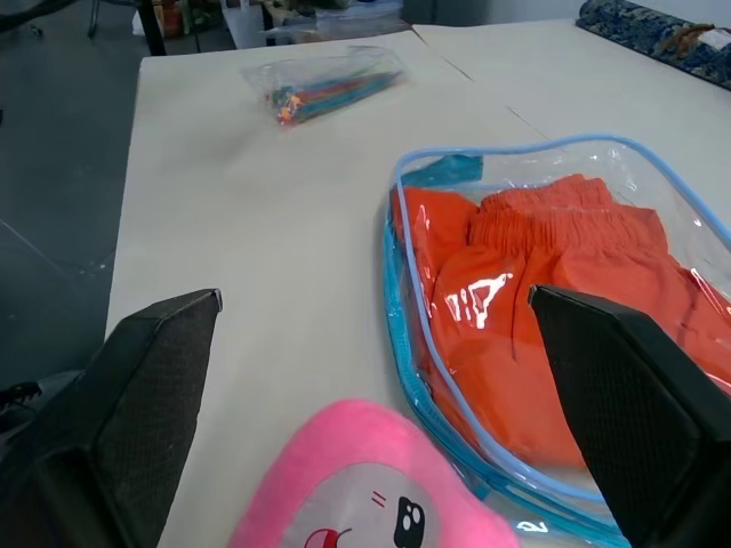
[request] which is deeper pixel (x=442, y=182) or pixel (x=600, y=301)
[reply] pixel (x=442, y=182)
[request] Which one is closer to the lens, pixel (x=444, y=47) or pixel (x=130, y=377), in this image?
[reply] pixel (x=130, y=377)
[request] What's the camera's distance to pixel (x=406, y=90) in centimeters? Number only.
[reply] 52.7
[request] How far is pixel (x=442, y=182) located from pixel (x=406, y=90) in centimeters? Number only.
[reply] 22.5
[request] Distance from camera to pixel (x=310, y=103) minus distance to pixel (x=657, y=512): what is it in centimeters? Number only.
[reply] 40.5
